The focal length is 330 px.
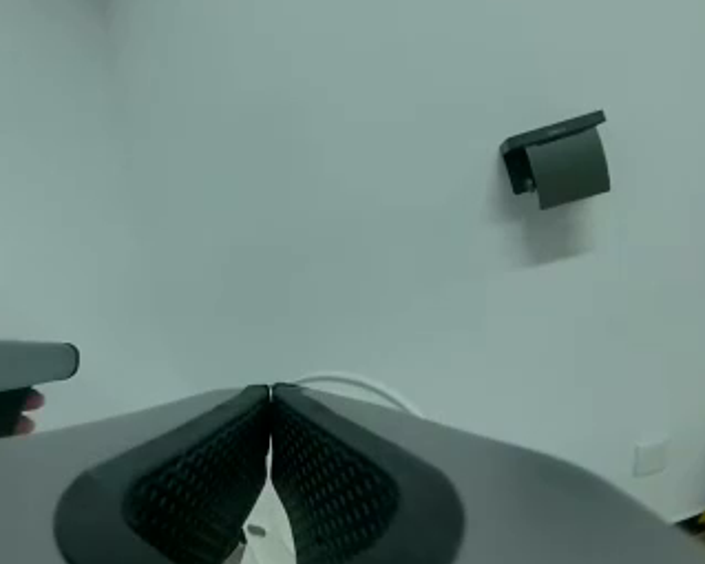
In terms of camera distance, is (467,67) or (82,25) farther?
(82,25)

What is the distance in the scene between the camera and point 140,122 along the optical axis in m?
0.876

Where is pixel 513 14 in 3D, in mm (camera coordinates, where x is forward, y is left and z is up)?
(557, -374, 531)

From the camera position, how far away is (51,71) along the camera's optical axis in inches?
26.05

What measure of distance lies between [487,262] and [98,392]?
1064mm

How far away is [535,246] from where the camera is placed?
0.668 metres

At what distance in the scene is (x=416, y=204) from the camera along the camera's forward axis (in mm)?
713

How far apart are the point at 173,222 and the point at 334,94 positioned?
0.617 m

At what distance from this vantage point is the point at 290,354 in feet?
2.896

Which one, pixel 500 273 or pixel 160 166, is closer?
pixel 500 273

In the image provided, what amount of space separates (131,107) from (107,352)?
0.833 m

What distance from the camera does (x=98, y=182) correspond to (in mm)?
840

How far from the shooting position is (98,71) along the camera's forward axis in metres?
0.824

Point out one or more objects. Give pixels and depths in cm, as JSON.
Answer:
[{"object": "black paper holder", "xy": [558, 160], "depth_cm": 52.5}]

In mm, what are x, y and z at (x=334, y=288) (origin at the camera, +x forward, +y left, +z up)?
(808, 41, -17)

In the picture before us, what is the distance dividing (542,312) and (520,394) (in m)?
0.188

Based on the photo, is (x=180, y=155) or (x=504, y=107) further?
(x=180, y=155)

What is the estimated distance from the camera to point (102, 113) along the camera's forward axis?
85.0cm
